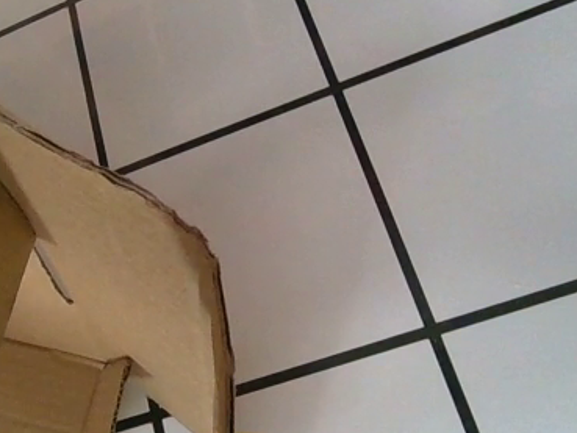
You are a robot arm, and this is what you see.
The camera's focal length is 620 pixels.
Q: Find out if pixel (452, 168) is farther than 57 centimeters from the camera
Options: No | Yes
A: No
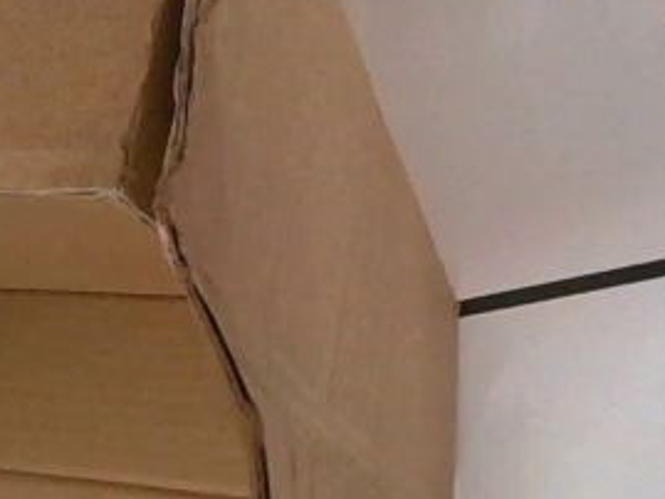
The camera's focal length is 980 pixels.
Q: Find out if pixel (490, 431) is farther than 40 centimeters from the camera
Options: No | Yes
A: No
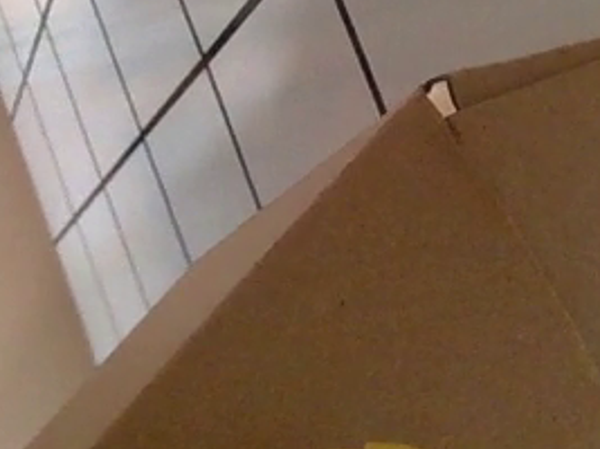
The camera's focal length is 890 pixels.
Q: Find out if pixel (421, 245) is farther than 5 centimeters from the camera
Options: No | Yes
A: Yes
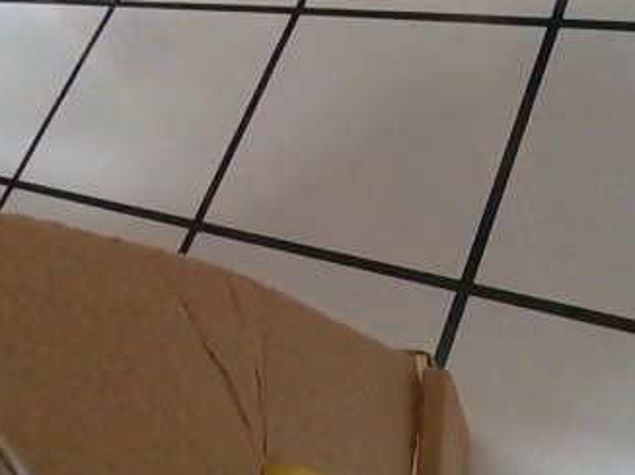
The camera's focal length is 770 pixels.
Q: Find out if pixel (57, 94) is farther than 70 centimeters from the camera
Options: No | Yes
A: No
